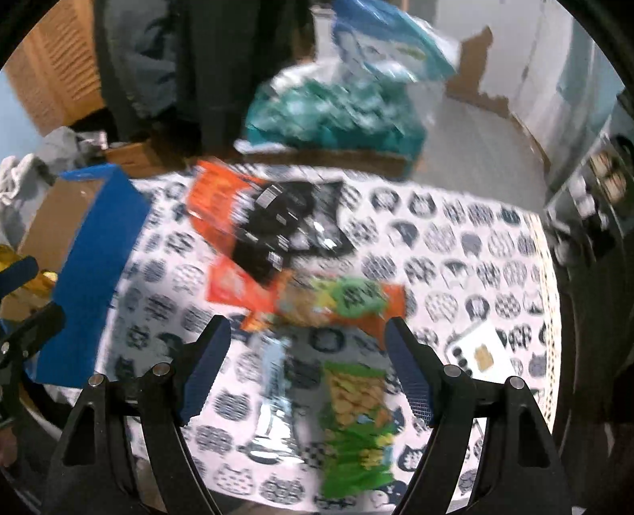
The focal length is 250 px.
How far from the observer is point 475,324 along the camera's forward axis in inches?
9.76

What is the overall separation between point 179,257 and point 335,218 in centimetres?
19.9

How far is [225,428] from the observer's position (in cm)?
19.9

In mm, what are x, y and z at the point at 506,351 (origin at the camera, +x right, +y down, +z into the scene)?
(237, 116, 225)

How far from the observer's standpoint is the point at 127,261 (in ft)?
0.948

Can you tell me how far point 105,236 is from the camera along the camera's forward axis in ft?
0.777

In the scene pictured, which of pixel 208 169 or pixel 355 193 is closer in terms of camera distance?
pixel 208 169

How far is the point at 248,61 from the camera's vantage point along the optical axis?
326 mm

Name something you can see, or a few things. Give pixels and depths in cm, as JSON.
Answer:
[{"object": "green snack bag", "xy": [356, 423], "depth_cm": 17.0}]

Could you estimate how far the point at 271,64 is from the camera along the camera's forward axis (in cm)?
41.4

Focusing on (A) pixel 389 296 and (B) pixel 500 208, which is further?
(B) pixel 500 208

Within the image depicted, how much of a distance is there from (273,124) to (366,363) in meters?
0.390

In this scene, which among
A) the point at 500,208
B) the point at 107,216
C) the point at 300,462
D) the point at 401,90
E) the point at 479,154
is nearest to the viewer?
the point at 300,462

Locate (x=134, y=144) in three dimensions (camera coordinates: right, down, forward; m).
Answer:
(-0.670, -0.419, 0.660)

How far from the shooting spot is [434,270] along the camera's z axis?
0.926 feet

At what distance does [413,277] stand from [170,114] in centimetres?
69.2

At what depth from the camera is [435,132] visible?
3.265ft

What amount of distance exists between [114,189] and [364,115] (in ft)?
1.287
